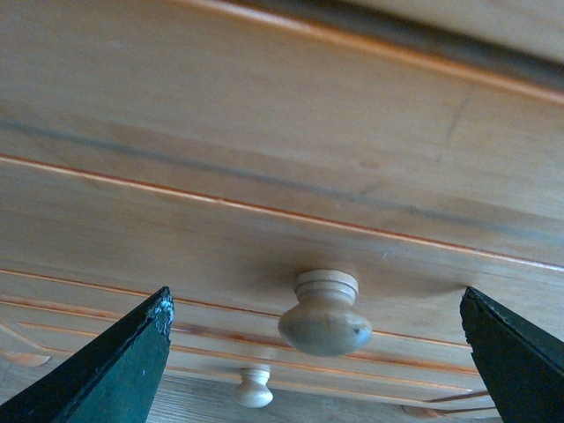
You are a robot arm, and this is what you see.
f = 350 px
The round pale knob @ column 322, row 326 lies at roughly 8.7 centimeters from the camera.
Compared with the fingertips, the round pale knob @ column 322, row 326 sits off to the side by 0.2 centimeters right.
